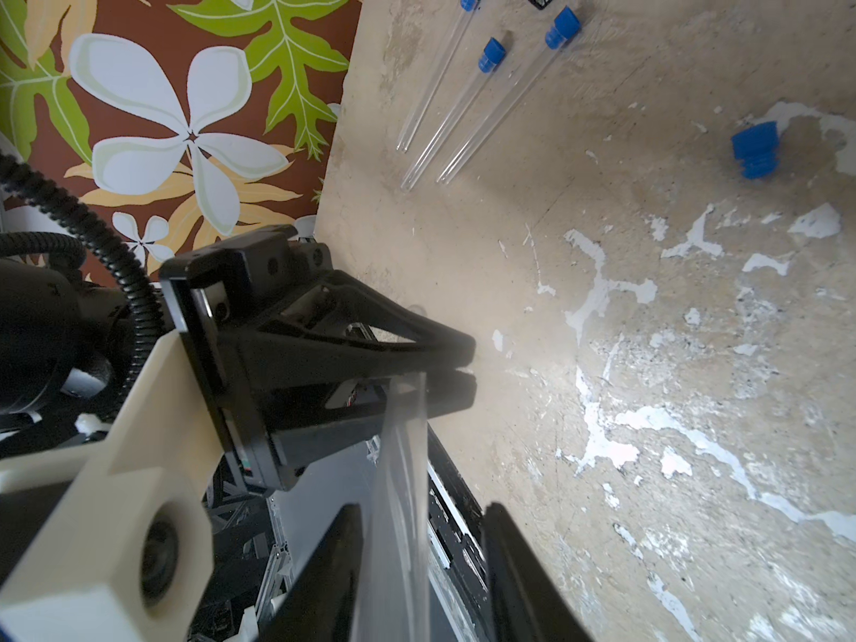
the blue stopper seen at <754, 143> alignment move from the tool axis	right: 6.0in / up: 3.2in
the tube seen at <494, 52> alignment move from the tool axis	right: 2.3in / up: 5.5in
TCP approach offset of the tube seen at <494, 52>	11.5in
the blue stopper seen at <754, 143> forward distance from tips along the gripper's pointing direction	4.8in
